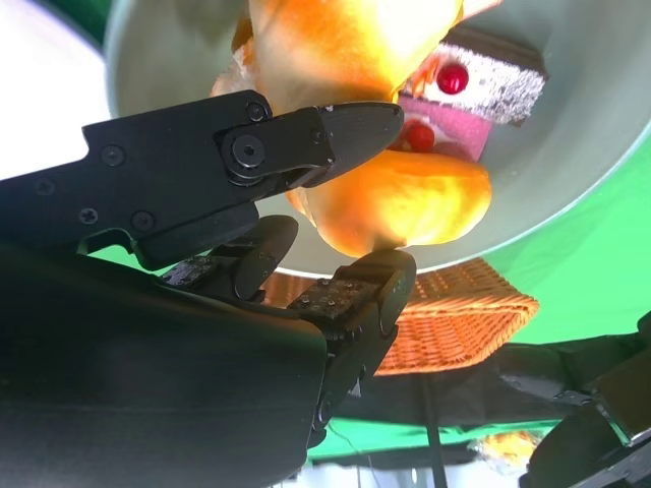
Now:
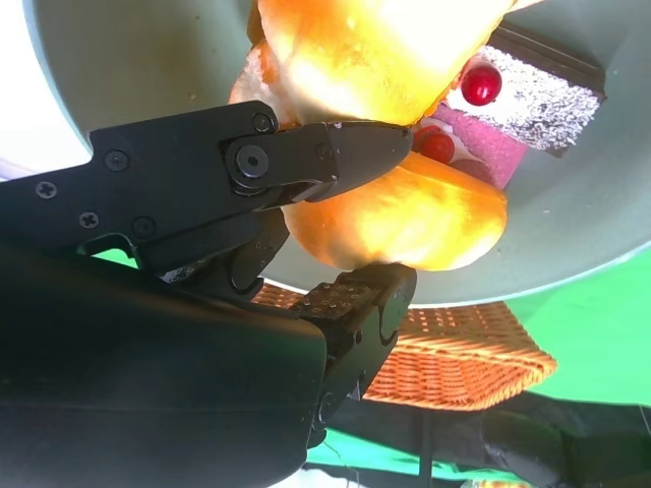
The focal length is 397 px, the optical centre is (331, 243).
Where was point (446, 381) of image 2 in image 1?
[443, 344]
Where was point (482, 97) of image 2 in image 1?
[455, 88]
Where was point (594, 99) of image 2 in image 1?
[541, 78]
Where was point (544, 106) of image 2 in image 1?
[503, 88]
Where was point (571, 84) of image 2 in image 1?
[522, 69]
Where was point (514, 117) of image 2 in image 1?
[480, 100]
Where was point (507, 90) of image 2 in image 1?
[473, 80]
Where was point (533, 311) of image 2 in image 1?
[509, 265]
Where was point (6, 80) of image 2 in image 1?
[7, 131]
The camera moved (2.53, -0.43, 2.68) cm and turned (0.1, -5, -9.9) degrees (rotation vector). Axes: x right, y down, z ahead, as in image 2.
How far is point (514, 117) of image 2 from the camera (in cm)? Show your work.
Match in image 1: (480, 100)
Lens distortion: small
Corrected for the turn = (480, 100) rotated by (-0.1, 5, 9.9) degrees = (544, 127)
Shift in x = 544 - 514 = 30 px
Pixels from centre = 544 - 331 = 213 px
Depth = (focal length · move right - pixels from centre · move ahead) / shift = (397 · 2.53 - 213 · 2.68) / 30 = (1004.41 - 570.84) / 30 = 433.57 / 30 = 14.5 cm
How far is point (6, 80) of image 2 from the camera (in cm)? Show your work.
Match in image 1: (7, 131)
Lens distortion: small
Corrected for the turn = (7, 131) rotated by (-0.1, 5, 9.9) degrees = (83, 91)
Shift in x = 83 - 6 = 77 px
Pixels from centre = 83 - 331 = -248 px
Depth = (focal length · move right - pixels from centre · move ahead) / shift = (397 · 2.53 - (-248) · 2.68) / 77 = (1004.41 - (-664.64)) / 77 = 1669.05 / 77 = 21.7 cm
